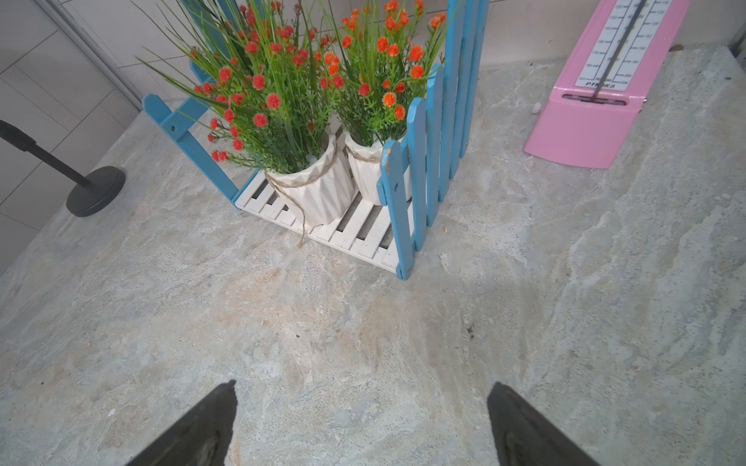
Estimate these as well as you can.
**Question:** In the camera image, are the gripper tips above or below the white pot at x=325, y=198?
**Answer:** Below.

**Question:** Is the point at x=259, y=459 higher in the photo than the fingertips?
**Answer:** No.

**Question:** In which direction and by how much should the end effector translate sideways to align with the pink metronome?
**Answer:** Right: 240 mm.

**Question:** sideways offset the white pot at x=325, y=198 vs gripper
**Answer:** Left: 47 mm.

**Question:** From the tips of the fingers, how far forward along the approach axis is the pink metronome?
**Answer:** 240 mm.

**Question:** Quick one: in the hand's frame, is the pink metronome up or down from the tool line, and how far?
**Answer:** Up: 111 mm.

